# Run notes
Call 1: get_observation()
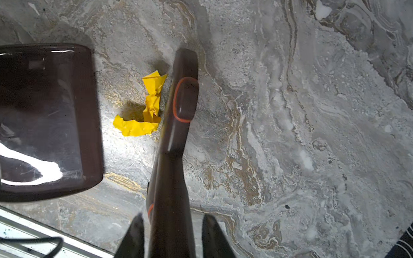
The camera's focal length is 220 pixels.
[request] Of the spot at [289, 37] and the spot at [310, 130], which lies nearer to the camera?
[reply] Closer: the spot at [289, 37]
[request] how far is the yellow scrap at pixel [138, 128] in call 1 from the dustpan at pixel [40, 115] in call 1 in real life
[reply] About 0.112m, straight-line.
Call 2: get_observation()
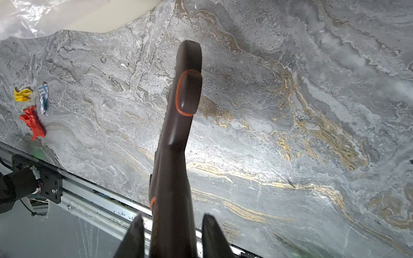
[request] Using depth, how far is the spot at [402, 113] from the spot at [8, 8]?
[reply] Close to 0.391m.
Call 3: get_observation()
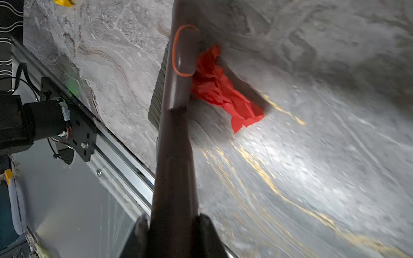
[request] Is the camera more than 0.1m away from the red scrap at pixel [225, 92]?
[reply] yep
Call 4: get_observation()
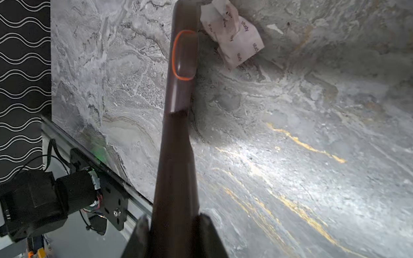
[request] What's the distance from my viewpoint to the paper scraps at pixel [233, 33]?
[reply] Depth: 0.218m.
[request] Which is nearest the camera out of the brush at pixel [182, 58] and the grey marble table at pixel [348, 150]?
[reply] The brush, by the look of it.
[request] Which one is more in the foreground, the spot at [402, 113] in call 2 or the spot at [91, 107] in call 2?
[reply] the spot at [402, 113] in call 2
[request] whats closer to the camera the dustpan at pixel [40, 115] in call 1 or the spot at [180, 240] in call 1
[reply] The spot at [180, 240] in call 1, I think.
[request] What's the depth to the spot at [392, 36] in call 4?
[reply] About 0.161m from the camera.
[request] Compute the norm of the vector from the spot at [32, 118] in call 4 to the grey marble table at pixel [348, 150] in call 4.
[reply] Around 0.677m, point to point.
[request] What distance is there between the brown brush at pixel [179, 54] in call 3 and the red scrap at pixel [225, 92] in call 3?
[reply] About 0.065m.
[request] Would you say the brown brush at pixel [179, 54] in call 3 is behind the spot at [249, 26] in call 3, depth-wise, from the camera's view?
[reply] nope
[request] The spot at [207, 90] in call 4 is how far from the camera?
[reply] The camera is 0.247m from the spot at [207, 90] in call 4.
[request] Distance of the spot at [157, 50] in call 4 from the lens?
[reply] 0.279m or so.
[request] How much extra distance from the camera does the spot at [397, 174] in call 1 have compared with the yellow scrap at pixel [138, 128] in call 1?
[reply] Depth difference is 0.108m.
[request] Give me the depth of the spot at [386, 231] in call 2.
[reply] Depth: 0.297m.
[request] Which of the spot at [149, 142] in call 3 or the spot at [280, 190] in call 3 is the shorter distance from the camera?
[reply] Going with the spot at [280, 190] in call 3.
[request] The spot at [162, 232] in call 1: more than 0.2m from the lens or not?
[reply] nope
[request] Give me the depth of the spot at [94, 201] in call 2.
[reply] 0.469m or so.
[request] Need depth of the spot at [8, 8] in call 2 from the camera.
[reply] It's 0.154m away.
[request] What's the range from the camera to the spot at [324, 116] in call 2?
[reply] About 0.289m.
